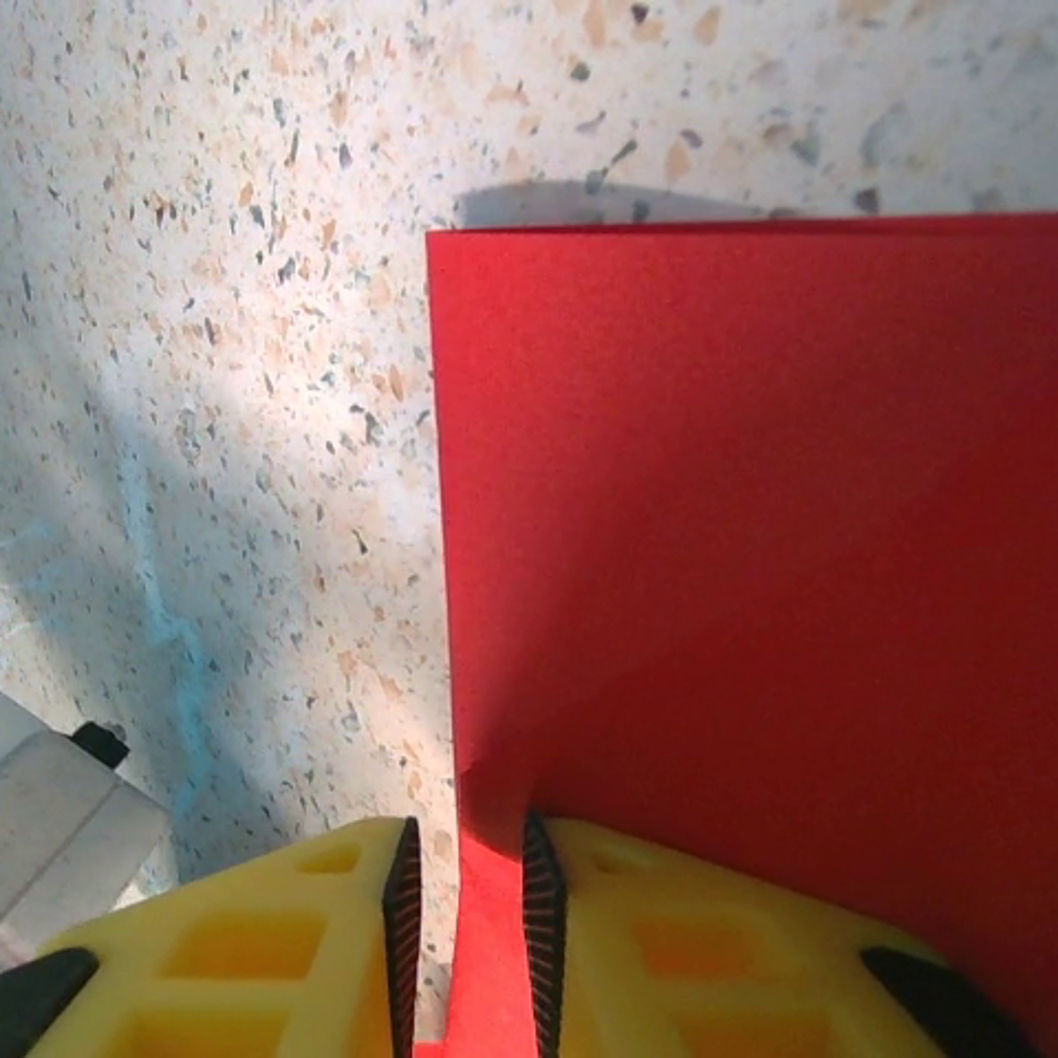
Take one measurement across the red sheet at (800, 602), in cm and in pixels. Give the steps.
Physical size ≈ 5.0 cm
Edge pixels: (796, 222), (804, 888)
Size in pixels = √((804 - 796)² + (888 - 222)²) = 666 px
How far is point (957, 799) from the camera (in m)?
0.057
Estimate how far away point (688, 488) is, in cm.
6.4
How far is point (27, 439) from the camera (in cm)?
19.2
